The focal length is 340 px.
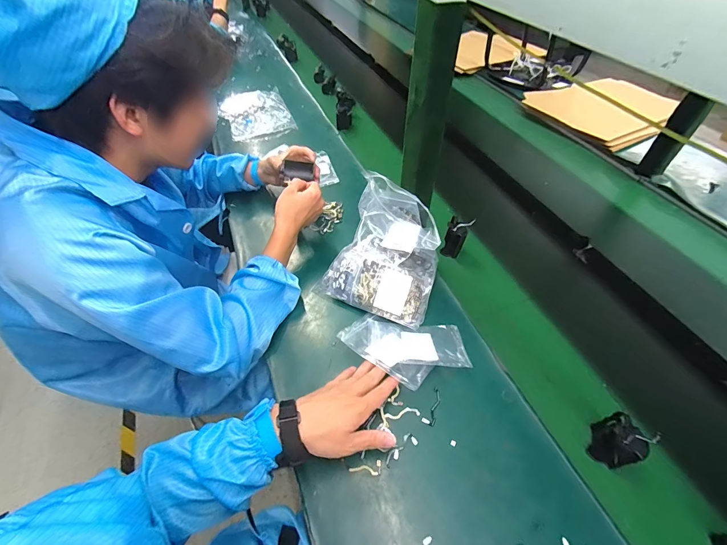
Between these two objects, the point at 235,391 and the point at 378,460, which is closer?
the point at 378,460

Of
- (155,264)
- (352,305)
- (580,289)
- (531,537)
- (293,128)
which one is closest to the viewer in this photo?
(531,537)

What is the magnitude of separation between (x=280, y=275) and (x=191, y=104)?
275mm

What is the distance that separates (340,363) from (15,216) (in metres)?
0.443

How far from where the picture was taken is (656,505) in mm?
427

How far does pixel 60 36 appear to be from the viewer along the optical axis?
352 millimetres

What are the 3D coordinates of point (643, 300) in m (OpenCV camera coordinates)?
(0.495, 0.050, 0.603)

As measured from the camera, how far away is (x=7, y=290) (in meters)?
0.422

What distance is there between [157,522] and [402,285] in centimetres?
43.2

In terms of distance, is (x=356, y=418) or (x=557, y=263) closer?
(x=356, y=418)

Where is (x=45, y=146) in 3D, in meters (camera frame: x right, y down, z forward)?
(-0.403, -0.160, 0.431)

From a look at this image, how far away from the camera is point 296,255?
712mm

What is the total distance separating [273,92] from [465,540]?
4.191 ft

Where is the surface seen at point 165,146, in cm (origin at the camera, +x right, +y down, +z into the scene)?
(-28.2, -18.0, 48.4)

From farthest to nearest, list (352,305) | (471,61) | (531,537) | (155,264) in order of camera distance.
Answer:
(471,61), (352,305), (155,264), (531,537)

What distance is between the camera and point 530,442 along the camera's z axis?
0.469 m

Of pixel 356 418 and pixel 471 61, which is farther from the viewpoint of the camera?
pixel 471 61

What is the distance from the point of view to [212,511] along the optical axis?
38.8cm

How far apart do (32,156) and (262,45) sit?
52.03 inches

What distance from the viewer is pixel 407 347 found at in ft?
1.782

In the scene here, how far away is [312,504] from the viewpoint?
42.7 centimetres

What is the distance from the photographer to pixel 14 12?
1.066 ft

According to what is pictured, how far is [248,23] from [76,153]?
1.586m
